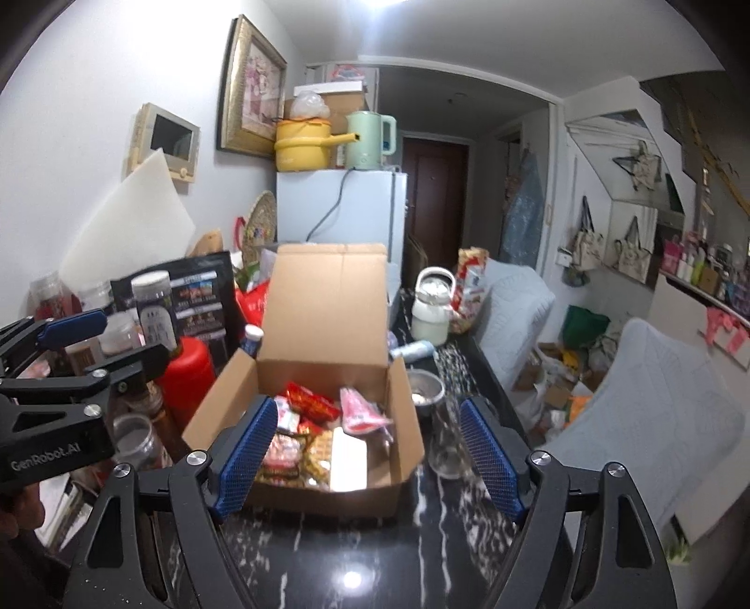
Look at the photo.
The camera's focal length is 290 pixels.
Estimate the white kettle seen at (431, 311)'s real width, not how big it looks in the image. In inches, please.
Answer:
I'd estimate 3.7 in.
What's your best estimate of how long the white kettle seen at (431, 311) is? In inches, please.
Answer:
Roughly 7.4 in at its longest.
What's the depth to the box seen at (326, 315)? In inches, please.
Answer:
20.2 in, roughly.
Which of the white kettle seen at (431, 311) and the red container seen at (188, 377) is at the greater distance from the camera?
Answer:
It would be the white kettle.
